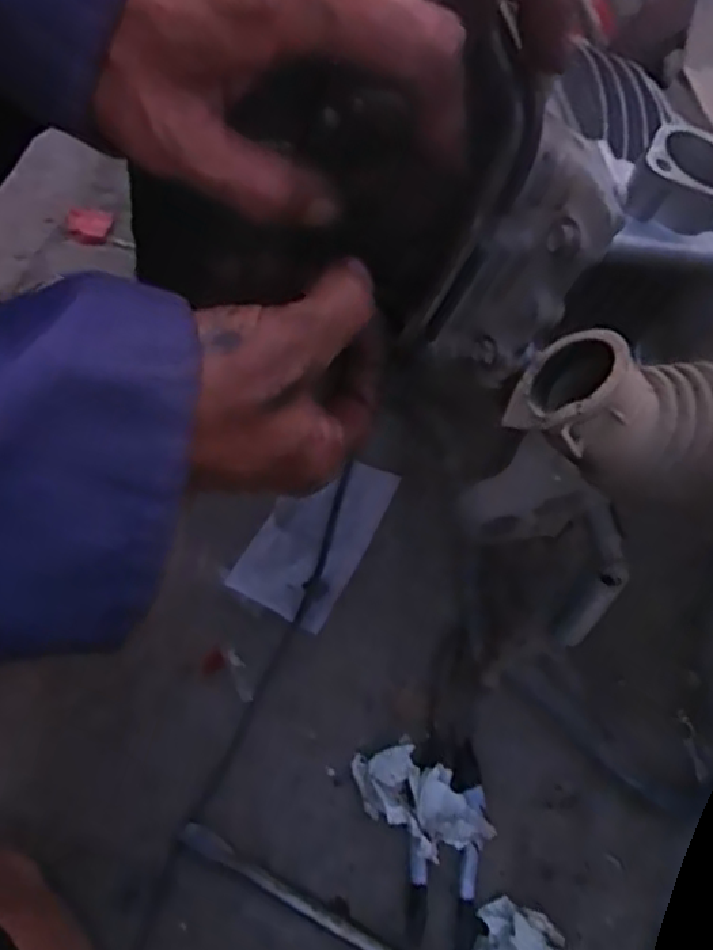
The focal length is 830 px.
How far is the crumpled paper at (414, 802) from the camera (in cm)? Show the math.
Edge pixels: (363, 756), (478, 849)
Physical size: about 9.3 cm
Size in the image = sqrt((478 - 363)^2 + (849 - 756)^2) = 148 px
Depth = focal length * physical size / size in the image = 830 * 9.3 / 148 = 52.2 cm
